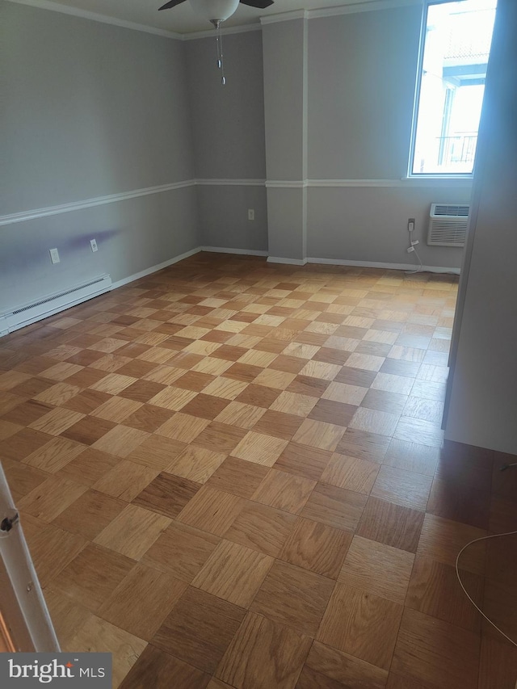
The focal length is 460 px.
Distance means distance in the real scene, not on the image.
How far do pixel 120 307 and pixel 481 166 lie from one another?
9.90ft

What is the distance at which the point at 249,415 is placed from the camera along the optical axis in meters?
2.34

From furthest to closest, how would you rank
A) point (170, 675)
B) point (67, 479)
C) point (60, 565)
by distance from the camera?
point (67, 479)
point (60, 565)
point (170, 675)

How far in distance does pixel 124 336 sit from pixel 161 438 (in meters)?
1.36

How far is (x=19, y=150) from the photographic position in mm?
3314

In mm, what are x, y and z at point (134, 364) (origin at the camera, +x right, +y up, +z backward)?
(-790, -129, -2920)

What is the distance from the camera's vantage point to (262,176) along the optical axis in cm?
491

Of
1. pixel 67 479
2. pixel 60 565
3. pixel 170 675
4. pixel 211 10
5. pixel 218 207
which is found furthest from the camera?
pixel 218 207

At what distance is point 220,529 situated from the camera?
5.51 feet

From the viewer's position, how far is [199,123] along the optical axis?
5.00 m

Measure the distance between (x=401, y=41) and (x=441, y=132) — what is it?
807 millimetres

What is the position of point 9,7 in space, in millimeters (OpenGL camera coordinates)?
(-1667, 2253, -3064)

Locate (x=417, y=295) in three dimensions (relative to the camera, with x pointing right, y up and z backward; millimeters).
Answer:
(1342, 417, -3873)

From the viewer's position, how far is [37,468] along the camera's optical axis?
6.64 ft

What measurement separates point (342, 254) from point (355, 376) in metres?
2.37

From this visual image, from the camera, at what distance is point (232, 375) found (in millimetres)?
2736

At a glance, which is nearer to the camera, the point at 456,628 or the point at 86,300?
the point at 456,628

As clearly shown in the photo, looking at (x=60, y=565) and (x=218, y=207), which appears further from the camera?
(x=218, y=207)

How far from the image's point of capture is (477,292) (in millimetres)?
1848

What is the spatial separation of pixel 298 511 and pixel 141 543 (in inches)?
23.0

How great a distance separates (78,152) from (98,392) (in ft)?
7.39

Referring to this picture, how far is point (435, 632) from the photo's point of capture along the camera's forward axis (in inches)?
51.5

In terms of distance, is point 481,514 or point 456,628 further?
point 481,514
